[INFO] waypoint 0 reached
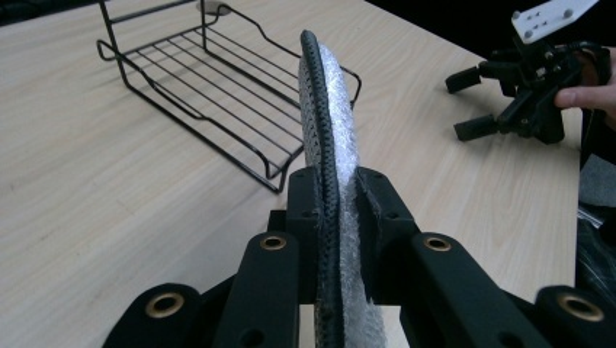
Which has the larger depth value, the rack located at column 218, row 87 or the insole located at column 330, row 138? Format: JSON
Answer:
{"estimate": "rack"}
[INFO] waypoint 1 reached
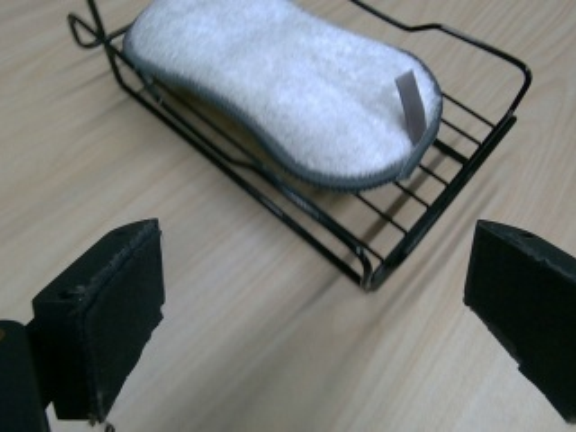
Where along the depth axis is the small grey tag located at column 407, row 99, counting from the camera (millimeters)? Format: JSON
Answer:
{"estimate_mm": 170}
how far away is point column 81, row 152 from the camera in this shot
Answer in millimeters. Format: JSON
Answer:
{"estimate_mm": 215}
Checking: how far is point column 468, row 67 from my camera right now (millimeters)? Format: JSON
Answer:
{"estimate_mm": 285}
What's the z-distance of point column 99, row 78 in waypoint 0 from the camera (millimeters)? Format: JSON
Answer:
{"estimate_mm": 314}
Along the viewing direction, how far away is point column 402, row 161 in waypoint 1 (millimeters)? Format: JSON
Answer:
{"estimate_mm": 174}
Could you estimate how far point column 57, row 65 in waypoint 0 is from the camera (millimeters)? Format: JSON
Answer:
{"estimate_mm": 314}
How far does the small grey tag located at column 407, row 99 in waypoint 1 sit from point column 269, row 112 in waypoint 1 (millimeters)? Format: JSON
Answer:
{"estimate_mm": 61}
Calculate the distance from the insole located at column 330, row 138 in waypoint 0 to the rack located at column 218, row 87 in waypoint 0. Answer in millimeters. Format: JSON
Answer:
{"estimate_mm": 265}
